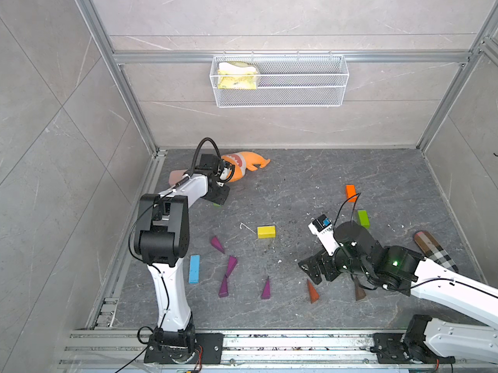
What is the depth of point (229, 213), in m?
1.03
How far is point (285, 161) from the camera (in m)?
1.19
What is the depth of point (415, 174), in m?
1.15
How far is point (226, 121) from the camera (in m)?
1.16
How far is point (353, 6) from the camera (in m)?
0.83
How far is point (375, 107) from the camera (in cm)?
110.4
